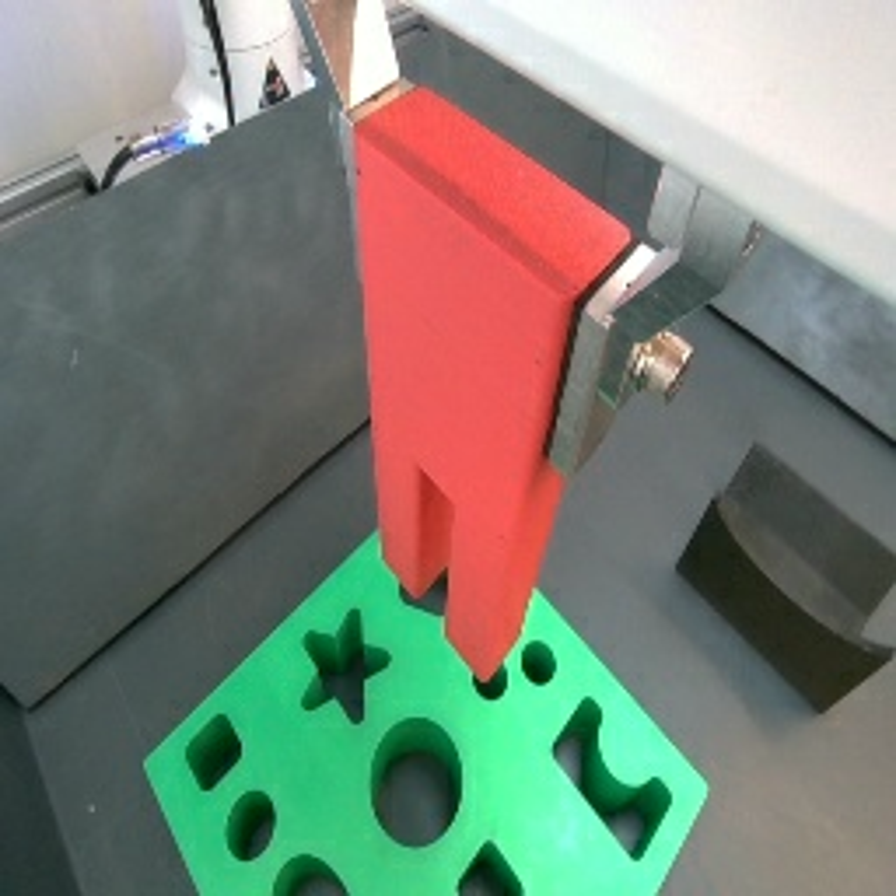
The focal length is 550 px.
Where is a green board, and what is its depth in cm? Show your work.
Location: (313, 747)
Edges: (190, 715), (645, 715)
Size in pixels = 645 - 190 = 455 px
True size: about 27.3 cm
Distance = focal length * true size / size in pixels = 550 * 27.3 / 455 = 33.0 cm
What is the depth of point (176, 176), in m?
0.398
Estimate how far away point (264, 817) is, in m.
0.332
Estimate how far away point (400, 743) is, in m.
0.348
